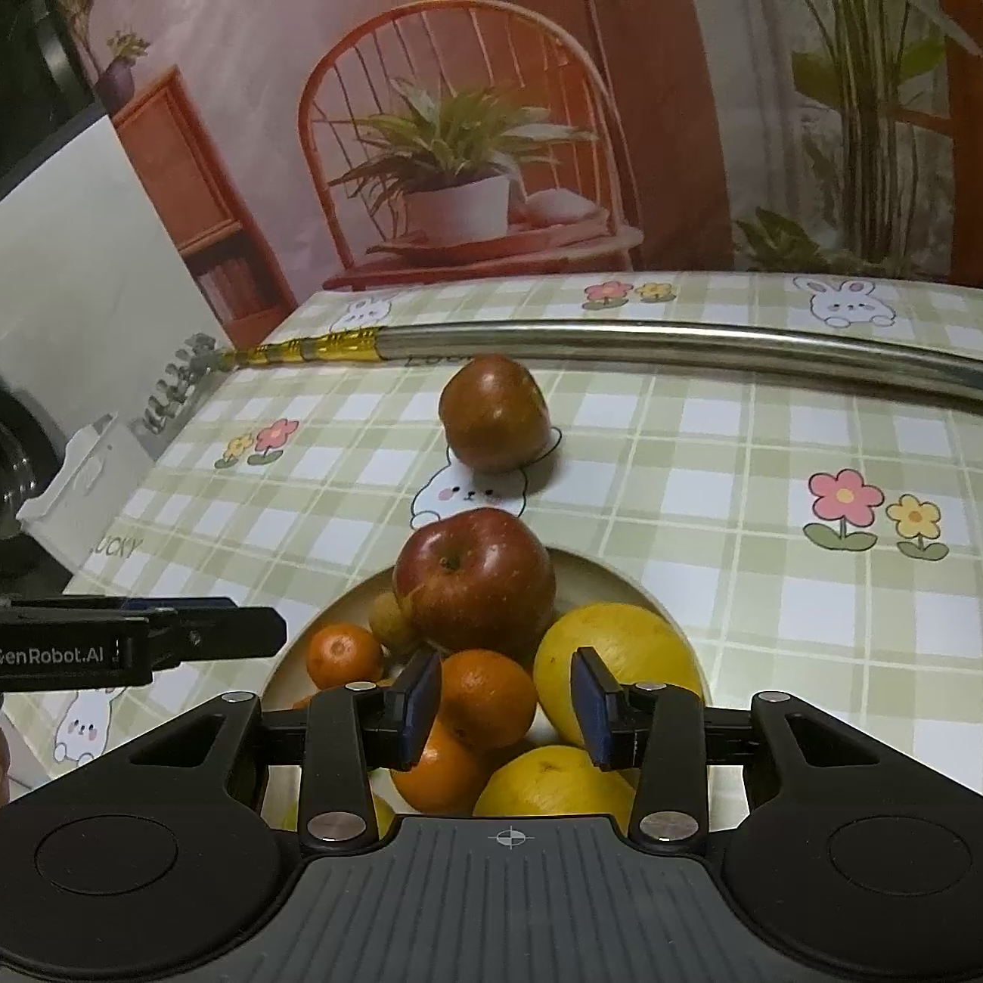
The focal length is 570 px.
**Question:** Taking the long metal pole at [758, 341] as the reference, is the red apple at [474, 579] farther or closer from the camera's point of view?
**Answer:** closer

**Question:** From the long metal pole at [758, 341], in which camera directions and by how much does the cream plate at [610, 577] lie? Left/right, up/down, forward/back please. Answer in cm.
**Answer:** left by 11 centimeters / down by 14 centimeters / back by 8 centimeters

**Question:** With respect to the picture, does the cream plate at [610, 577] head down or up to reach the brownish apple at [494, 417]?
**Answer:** up

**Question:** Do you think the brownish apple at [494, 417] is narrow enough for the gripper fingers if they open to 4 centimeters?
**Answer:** no

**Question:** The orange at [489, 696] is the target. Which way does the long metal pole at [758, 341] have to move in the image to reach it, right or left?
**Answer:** left

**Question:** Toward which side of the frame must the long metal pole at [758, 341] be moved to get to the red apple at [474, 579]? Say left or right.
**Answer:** left

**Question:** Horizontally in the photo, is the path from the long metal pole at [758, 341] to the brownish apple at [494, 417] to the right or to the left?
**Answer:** left

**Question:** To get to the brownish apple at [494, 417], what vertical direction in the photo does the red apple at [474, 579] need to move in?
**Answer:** up

